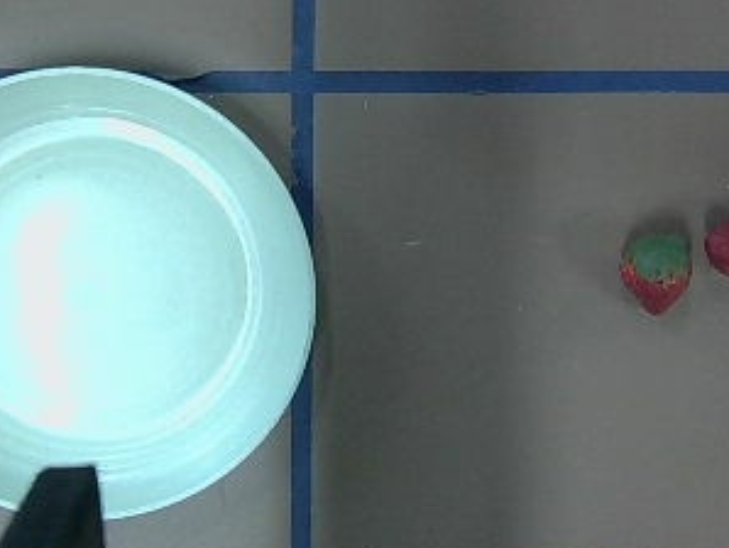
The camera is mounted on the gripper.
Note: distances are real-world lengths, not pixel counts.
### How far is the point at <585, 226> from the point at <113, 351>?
22.1 cm

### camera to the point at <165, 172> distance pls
49.8 cm

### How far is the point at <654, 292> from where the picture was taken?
50.9 cm

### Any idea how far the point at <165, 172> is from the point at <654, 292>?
22.2 cm

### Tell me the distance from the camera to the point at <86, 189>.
49.7 cm

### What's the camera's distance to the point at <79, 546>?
13.5 cm

